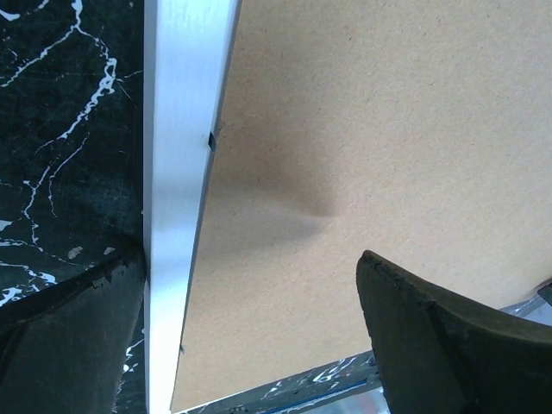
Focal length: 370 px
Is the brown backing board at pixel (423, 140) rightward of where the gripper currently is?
yes
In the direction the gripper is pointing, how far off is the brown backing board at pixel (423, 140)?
1.4 inches
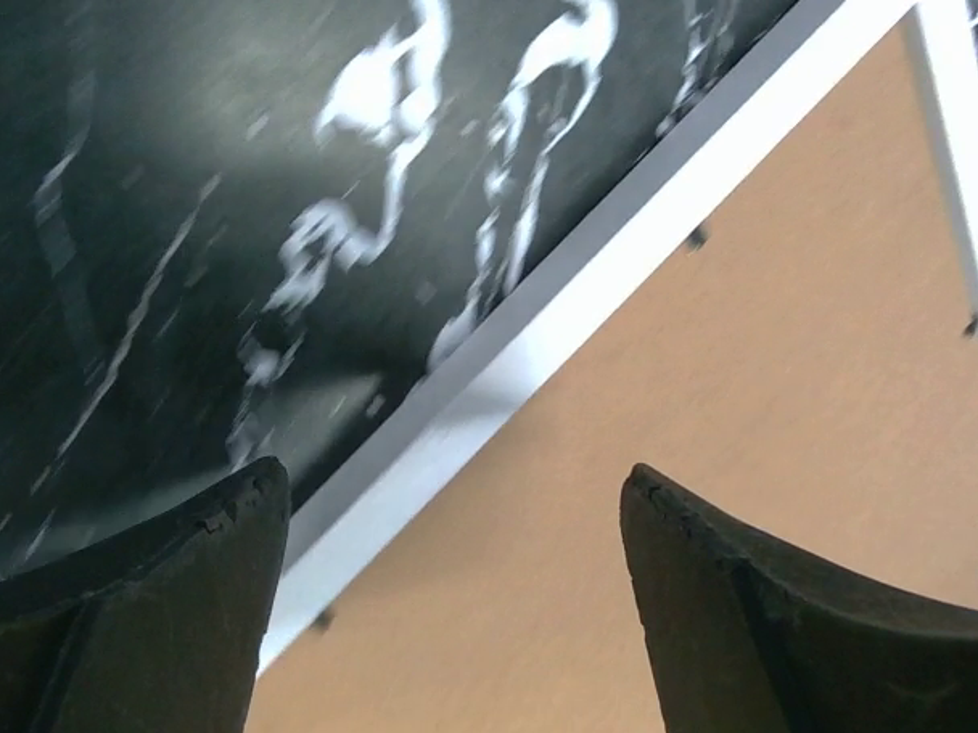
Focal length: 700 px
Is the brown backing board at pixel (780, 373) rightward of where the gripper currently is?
yes
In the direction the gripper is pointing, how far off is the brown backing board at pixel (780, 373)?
2.3 inches
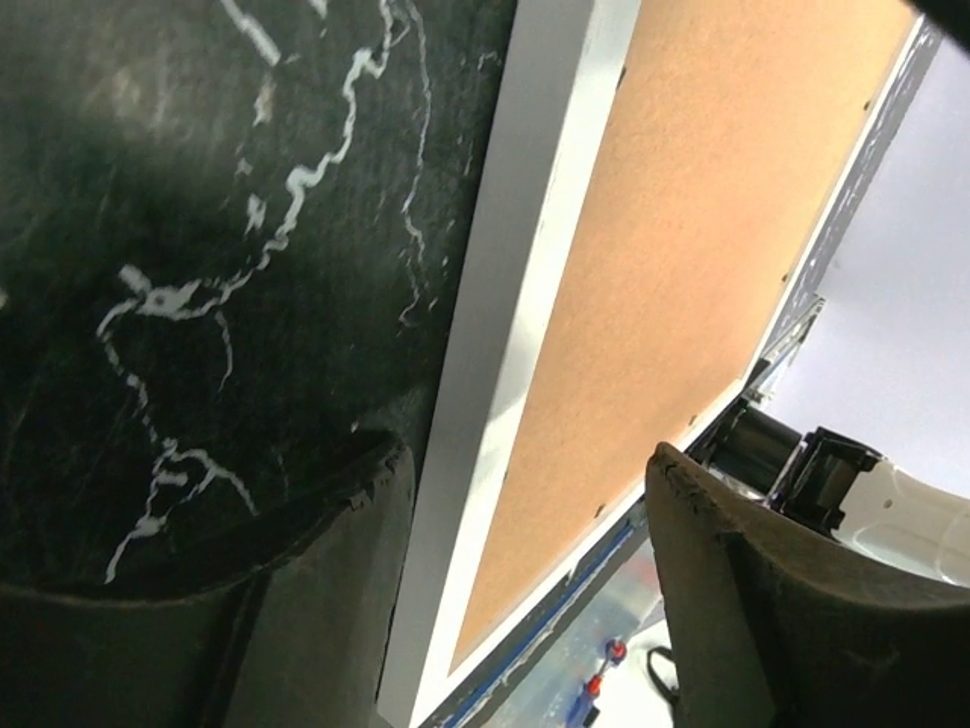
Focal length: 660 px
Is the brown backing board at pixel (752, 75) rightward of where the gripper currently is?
yes
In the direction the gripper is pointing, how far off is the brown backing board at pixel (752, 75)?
4.4 inches
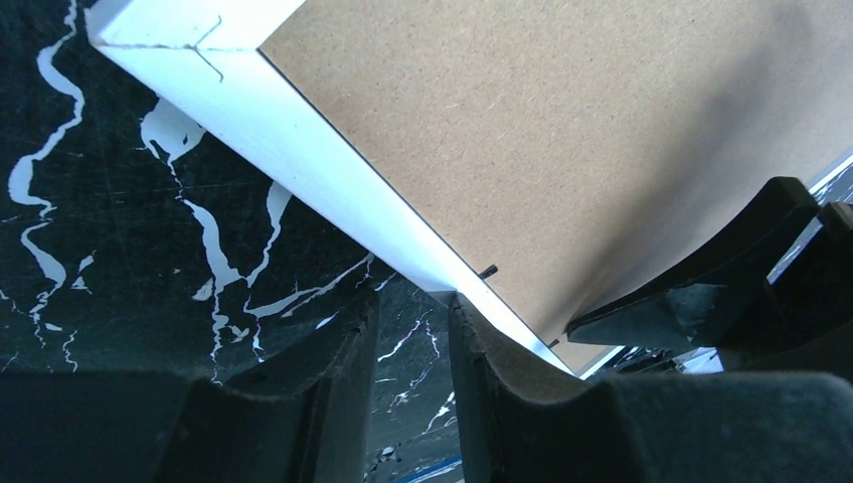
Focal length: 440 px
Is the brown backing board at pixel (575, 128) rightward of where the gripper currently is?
yes
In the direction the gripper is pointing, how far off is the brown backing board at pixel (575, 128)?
1.1 inches
